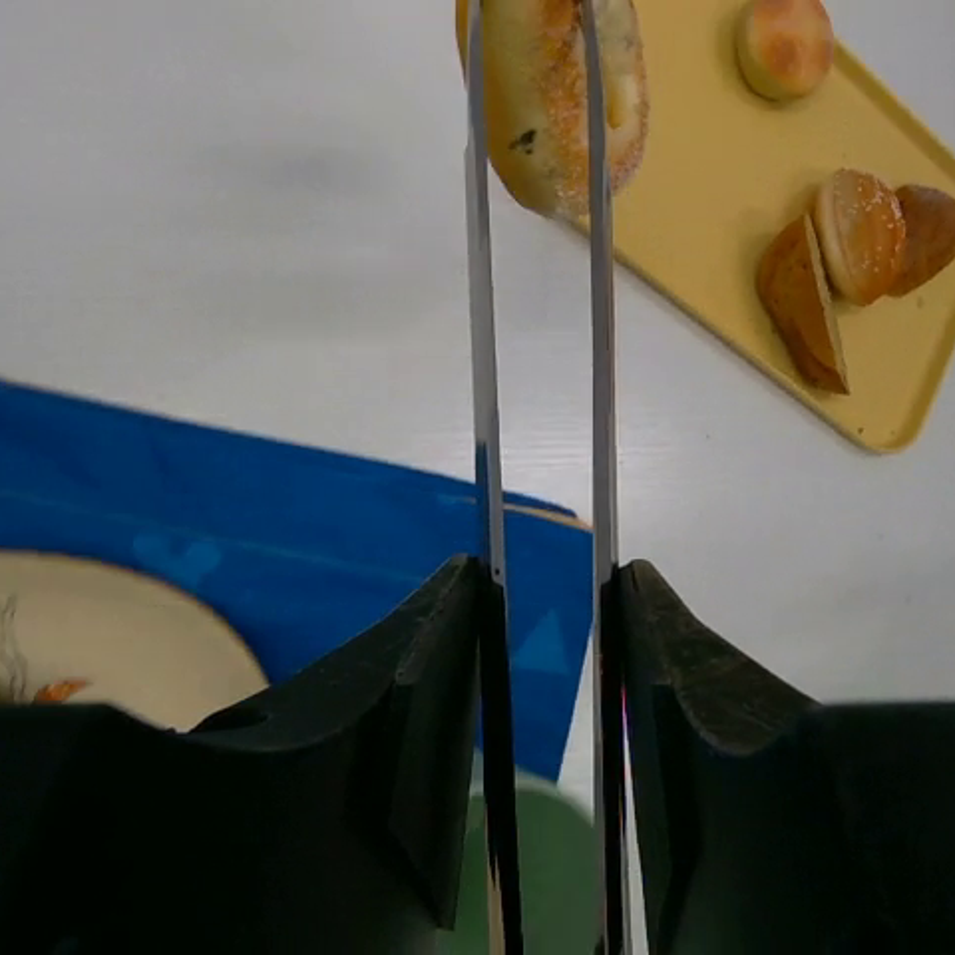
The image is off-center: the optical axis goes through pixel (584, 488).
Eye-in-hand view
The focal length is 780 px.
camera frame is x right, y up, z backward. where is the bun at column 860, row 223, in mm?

(160, 154, -449)

